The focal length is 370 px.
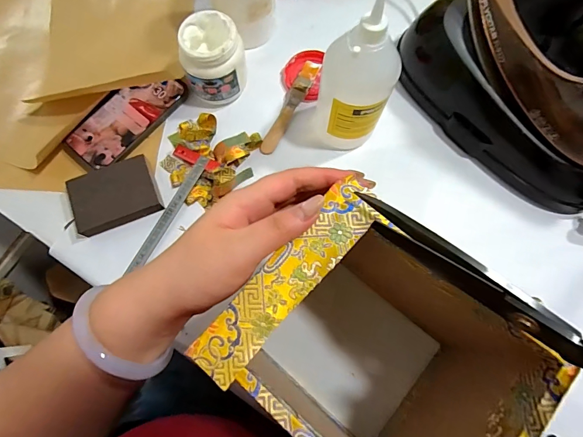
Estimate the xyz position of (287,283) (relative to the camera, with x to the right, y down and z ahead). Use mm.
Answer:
(-3, 42, 243)

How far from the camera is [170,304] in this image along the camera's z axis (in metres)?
0.241

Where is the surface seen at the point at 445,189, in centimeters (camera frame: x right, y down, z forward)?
(18.4, -3.6, 45.6)

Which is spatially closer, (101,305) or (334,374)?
(101,305)

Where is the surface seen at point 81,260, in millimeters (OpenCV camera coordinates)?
(-253, 50, 429)

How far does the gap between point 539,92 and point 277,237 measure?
0.325m

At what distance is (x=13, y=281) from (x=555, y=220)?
970 millimetres

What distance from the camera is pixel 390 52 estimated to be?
1.115ft

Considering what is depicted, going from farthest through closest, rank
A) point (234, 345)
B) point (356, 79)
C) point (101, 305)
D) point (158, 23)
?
point (158, 23) → point (356, 79) → point (101, 305) → point (234, 345)

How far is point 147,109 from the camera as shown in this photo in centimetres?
45.8

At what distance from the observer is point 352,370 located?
1.307ft

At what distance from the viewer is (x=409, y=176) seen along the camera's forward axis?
1.500 feet

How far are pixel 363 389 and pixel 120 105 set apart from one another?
444 mm

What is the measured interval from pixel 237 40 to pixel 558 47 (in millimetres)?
325

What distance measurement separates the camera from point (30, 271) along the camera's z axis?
793mm

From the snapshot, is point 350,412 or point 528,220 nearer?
point 350,412

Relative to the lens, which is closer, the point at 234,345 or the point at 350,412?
the point at 234,345

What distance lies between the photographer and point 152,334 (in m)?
0.263

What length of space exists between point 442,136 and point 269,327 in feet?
1.165

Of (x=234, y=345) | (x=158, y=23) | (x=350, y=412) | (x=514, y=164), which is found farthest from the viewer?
(x=158, y=23)

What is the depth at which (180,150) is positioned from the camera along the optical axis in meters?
0.453

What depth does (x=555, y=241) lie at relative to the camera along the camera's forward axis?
44.1cm

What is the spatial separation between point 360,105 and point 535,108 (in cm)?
18.2
